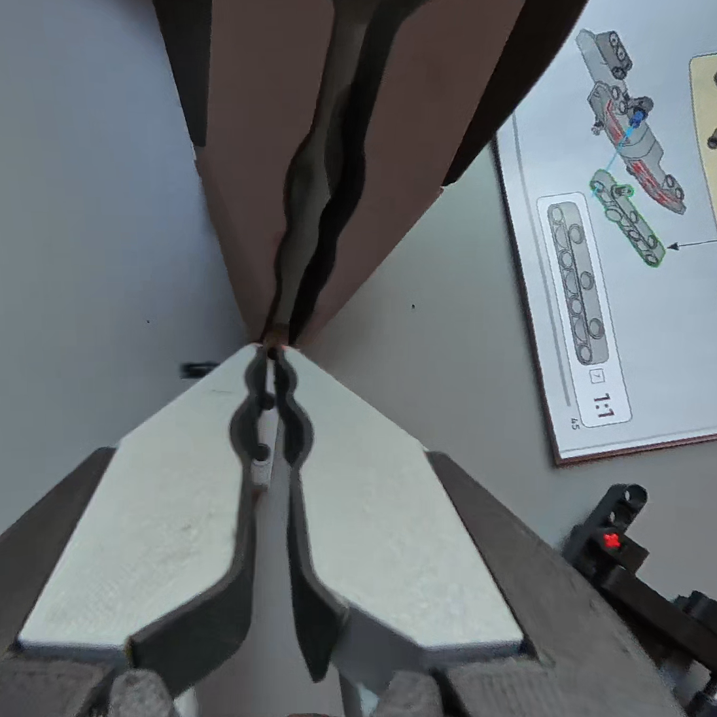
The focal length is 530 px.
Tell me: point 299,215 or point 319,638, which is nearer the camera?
Point 319,638.
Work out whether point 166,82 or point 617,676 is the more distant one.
Point 166,82.
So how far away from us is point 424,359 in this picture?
Approximately 18.3 cm.
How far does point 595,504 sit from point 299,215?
Approximately 13.8 cm.
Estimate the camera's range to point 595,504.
Approximately 18.6 cm.
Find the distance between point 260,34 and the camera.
Approximately 11.1 cm.
